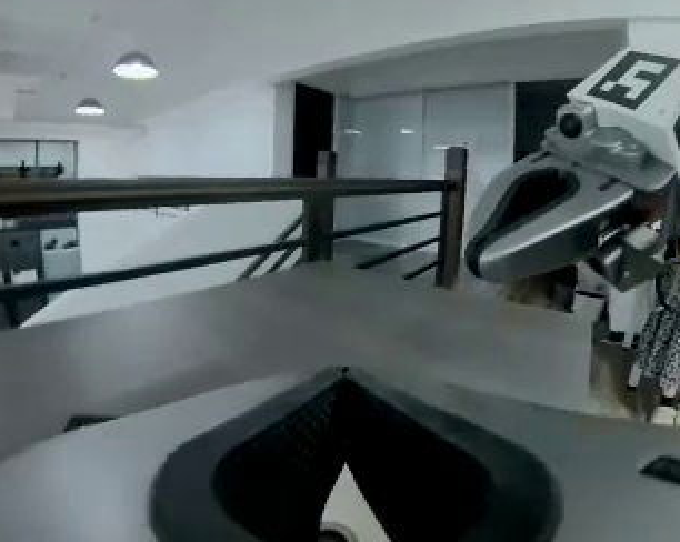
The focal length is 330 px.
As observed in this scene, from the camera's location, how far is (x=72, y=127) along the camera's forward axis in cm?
516.6

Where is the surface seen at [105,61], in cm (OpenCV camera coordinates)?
(-447.1, -373.6, 471.0)

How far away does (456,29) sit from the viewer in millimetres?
2084

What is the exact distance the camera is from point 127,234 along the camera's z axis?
6.34 metres

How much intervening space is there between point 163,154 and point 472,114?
18.502ft

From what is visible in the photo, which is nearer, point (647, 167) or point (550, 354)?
point (647, 167)

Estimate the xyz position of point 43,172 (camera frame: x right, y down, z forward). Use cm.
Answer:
(-577.1, -165.2, 504.1)

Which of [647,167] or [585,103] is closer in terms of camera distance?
[647,167]

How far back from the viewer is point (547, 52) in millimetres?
2873

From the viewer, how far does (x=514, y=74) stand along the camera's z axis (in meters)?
3.44

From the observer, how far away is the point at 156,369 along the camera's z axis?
0.50m

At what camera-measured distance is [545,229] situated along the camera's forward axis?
0.17 meters

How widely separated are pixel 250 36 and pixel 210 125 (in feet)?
5.74

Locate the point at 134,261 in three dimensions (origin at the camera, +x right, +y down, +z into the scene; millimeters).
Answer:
(-1363, -27, 2044)

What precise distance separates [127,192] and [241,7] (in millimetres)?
4196

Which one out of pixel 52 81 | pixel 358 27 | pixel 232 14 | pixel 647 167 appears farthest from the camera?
pixel 52 81

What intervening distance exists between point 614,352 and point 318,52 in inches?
145.47

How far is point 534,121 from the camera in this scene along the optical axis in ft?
12.02

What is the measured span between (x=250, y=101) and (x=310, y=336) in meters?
4.39

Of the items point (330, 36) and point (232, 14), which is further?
point (232, 14)

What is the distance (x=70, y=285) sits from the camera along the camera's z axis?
2.306 ft

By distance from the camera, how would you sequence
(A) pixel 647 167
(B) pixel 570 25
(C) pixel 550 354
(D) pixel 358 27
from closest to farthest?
(A) pixel 647 167, (C) pixel 550 354, (B) pixel 570 25, (D) pixel 358 27

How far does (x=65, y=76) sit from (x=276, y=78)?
5076 millimetres
